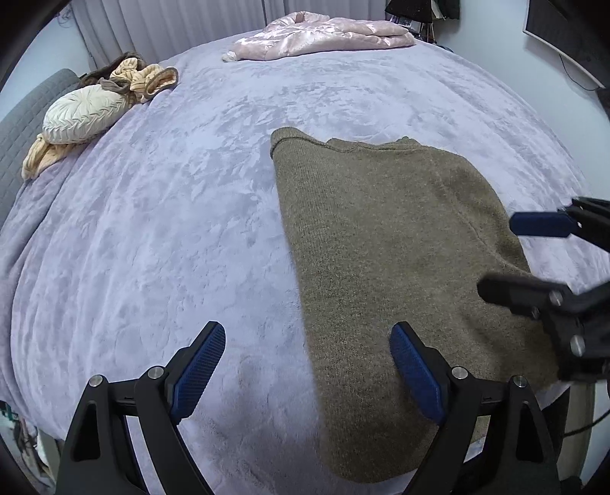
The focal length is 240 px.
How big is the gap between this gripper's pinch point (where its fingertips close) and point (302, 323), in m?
0.034

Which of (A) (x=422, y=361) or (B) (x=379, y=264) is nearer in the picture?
(A) (x=422, y=361)

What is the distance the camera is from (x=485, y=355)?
104mm

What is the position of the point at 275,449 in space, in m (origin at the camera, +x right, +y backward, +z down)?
(-0.022, -0.121, 0.129)

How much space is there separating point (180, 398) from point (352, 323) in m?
0.086

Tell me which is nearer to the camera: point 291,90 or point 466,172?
point 466,172

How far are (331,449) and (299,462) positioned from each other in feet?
0.190

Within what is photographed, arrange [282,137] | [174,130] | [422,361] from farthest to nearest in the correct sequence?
[174,130]
[282,137]
[422,361]

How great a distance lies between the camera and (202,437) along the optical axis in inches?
4.86

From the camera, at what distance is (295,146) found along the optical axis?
0.188 meters

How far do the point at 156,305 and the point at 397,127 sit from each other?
0.356m

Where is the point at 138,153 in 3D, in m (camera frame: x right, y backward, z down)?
(-0.303, -0.310, -0.192)

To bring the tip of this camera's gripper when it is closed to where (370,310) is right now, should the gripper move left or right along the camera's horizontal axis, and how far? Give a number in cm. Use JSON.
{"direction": "right", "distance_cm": 3.4}

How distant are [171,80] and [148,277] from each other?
0.694m

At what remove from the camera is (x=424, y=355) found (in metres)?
0.077

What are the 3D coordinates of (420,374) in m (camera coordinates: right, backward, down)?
(0.042, -0.072, 0.042)

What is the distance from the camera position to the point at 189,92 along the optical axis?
423 millimetres

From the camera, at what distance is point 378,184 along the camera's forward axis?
7.42 inches

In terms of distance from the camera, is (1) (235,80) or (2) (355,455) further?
(1) (235,80)

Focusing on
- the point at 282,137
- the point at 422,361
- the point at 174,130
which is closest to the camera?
the point at 422,361

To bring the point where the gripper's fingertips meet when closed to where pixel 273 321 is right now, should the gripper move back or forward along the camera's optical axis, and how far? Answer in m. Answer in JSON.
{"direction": "forward", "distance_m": 0.034}

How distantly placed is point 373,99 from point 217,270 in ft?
1.151

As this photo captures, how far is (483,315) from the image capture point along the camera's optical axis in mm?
117

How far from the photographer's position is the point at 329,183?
16.6cm

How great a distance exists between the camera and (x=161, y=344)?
160 millimetres

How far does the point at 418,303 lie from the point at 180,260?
20.1cm

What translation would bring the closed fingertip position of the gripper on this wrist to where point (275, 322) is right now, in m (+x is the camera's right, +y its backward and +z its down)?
(-0.023, -0.033, 0.010)
